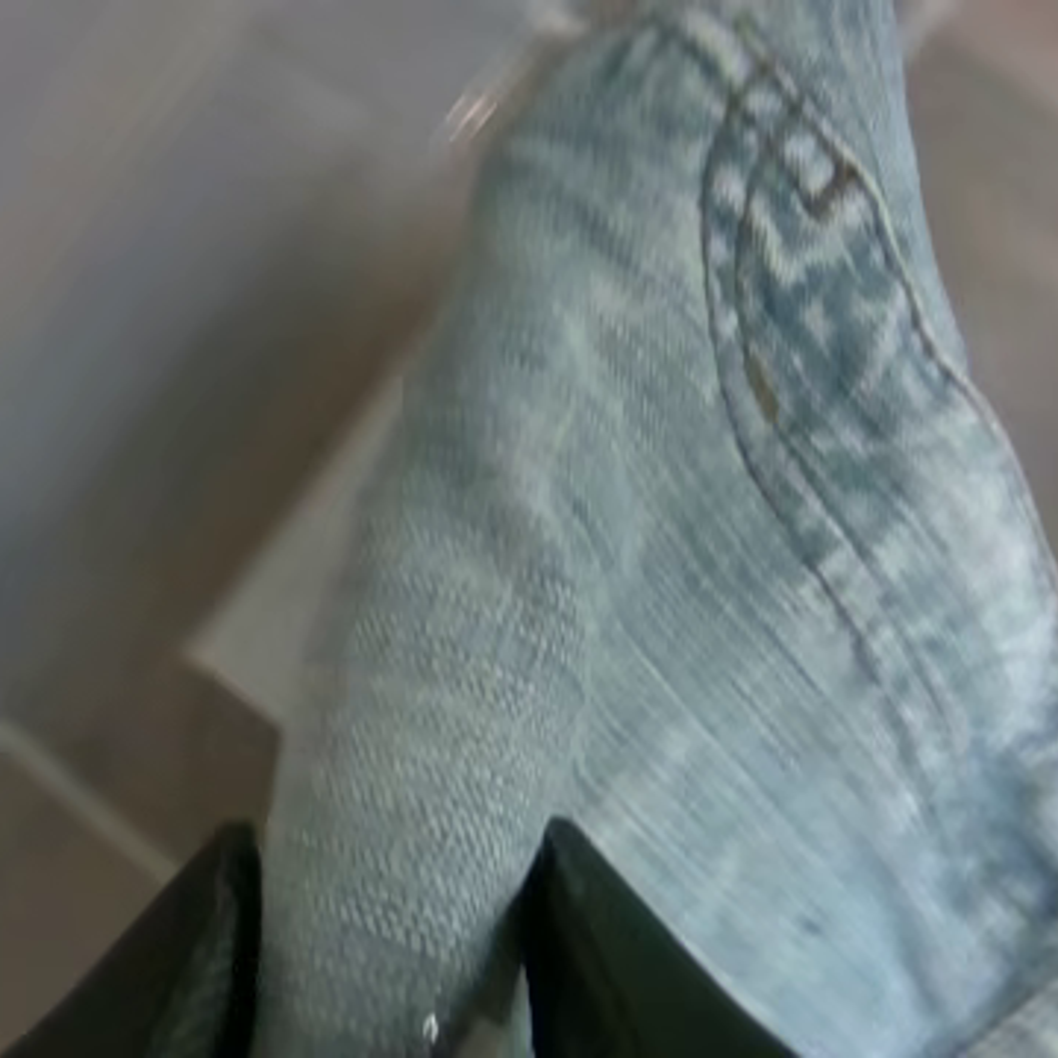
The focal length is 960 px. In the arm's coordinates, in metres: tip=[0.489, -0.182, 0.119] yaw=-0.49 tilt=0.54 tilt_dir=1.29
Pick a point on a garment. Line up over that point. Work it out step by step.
Garment: pixel (868, 880)
Going straight down, the gripper lands at: (393, 868)
Offset right in the picture ≈ 0.082 m
Offset up in the picture ≈ -0.028 m
Picture right, in the arm's axes = (cos(yaw), sin(yaw)) = (cos(-0.49), sin(-0.49)) = (0.882, -0.471)
Picture up, in the arm's axes = (-sin(yaw), cos(yaw)) = (0.471, 0.882)
Move = offset right · picture right + offset up · picture up = 0.082 · (0.882, -0.471) + (-0.028) · (0.471, 0.882) = (0.059, -0.063) m
Target = tip + move = (0.489, -0.182) + (0.059, -0.063) = (0.548, -0.245) m
Distance to move = √(0.059² + (-0.063)²) = 0.086 m
Lined up before moving (within 0.02 m)? 0.086 ≥ 0.02, so no
